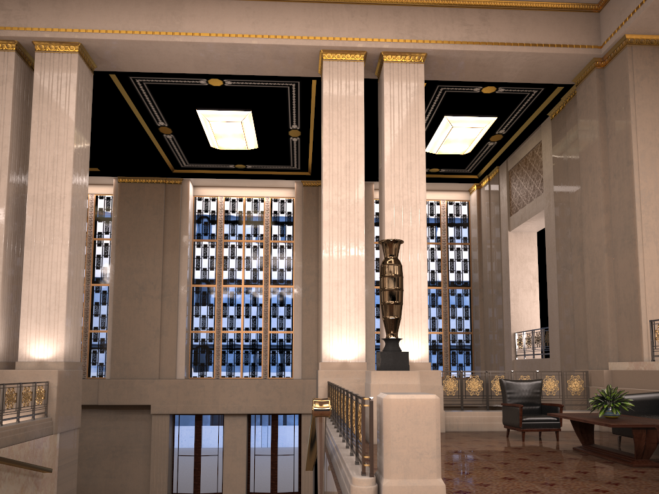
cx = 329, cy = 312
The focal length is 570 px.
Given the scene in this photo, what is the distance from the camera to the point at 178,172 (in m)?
15.9

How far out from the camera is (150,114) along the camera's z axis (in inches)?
487

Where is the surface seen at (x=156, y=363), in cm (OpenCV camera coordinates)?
(-474, 142, 1554)

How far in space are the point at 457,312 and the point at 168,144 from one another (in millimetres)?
9249

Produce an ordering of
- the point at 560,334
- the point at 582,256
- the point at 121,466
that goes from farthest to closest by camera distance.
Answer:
the point at 121,466 → the point at 560,334 → the point at 582,256

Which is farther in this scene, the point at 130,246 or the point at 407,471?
the point at 130,246

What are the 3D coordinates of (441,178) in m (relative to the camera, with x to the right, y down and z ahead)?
(3.23, -3.84, 16.29)

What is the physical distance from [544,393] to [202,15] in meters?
9.98

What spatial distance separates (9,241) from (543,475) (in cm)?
863

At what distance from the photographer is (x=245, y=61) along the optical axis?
9.95 m

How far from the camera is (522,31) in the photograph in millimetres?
9673

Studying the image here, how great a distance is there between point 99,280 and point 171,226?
8.72ft

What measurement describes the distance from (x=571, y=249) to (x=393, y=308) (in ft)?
16.5

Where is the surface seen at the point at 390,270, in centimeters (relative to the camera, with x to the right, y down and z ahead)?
(84, -58, 787)

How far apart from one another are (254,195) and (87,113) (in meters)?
7.25

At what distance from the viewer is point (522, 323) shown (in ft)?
46.6

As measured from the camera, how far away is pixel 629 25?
8897 millimetres

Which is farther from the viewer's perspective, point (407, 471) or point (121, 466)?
point (121, 466)

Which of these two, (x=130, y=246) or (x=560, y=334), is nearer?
(x=560, y=334)

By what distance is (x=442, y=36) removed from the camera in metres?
9.58

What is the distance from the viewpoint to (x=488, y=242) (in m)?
15.8

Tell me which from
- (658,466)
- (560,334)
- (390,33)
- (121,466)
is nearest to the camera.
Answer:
(658,466)

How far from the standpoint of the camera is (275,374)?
16.3 metres
